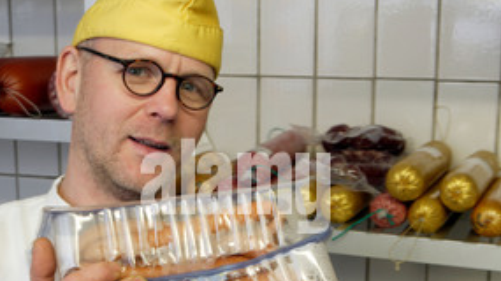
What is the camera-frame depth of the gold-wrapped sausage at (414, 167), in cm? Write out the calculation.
Edges: (390, 195), (447, 144)
True size across the line of sight ≈ 14.2 cm
Size in pixels = sqrt((447 - 390)^2 + (195 - 144)^2) = 76 px
Focal length ≈ 770 px
Distance from the camera = focal length * true size / size in pixels = 770 * 14.2 / 76 = 143.9 cm
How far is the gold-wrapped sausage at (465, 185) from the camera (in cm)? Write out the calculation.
Edges: (495, 154), (444, 205)
True size across the line of sight ≈ 13.3 cm
Size in pixels = sqrt((495 - 444)^2 + (205 - 154)^2) = 72 px
Distance from the camera = focal length * true size / size in pixels = 770 * 13.3 / 72 = 142.2 cm
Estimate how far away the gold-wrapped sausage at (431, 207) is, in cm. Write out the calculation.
Edges: (438, 184), (418, 234)
True size across the line of sight ≈ 10.0 cm
Size in pixels = sqrt((438 - 418)^2 + (234 - 184)^2) = 54 px
Distance from the camera = focal length * true size / size in pixels = 770 * 10.0 / 54 = 142.6 cm
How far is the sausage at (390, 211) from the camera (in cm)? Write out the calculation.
Edges: (369, 211), (407, 211)
True size across the line of sight ≈ 7.4 cm
Size in pixels = 407 - 369 = 38 px
Distance from the camera = focal length * true size / size in pixels = 770 * 7.4 / 38 = 149.9 cm
